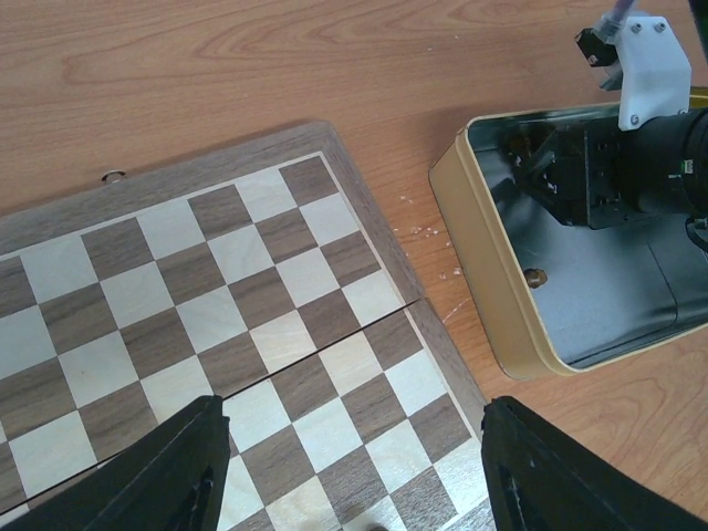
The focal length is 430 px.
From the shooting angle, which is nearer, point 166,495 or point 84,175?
point 166,495

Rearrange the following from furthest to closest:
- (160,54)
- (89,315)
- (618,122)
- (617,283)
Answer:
(617,283) > (160,54) > (618,122) > (89,315)

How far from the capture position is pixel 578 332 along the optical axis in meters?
0.331

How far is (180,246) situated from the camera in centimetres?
25.3

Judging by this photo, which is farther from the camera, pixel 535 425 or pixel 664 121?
pixel 664 121

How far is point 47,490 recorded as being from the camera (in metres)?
0.201

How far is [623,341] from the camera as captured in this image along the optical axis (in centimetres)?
33.2

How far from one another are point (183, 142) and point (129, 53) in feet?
0.268

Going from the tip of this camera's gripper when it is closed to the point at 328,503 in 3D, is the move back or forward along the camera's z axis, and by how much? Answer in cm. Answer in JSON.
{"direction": "forward", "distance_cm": 13.5}

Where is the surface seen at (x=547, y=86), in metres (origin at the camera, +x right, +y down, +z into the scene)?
(0.189, -0.173, 0.412)

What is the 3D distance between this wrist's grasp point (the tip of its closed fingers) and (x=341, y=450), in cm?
15.9

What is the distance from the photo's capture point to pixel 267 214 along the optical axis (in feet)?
0.895

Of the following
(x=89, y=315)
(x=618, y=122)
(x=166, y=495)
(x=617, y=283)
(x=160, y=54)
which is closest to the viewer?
(x=166, y=495)

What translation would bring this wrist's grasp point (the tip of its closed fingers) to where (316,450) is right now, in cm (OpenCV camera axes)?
(-2.0, 6.6, 14.1)

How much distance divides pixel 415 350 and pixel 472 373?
60mm

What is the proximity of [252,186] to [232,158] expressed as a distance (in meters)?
0.023

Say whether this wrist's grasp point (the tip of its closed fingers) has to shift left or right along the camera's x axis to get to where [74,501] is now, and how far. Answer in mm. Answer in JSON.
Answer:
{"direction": "left", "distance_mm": 36}

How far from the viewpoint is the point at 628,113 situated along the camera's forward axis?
0.252m

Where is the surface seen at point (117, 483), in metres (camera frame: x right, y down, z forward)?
(-0.031, 0.029, 0.057)

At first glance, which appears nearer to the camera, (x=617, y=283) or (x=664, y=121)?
(x=664, y=121)

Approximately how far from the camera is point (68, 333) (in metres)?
0.224

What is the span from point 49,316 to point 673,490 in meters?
0.424

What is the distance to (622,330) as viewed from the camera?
0.344 meters

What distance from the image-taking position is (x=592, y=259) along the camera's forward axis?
0.357 meters

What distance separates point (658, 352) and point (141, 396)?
38.0 centimetres

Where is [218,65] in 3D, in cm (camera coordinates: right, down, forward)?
(-10.0, -15.3, 32.7)

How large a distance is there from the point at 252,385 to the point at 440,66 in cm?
31.5
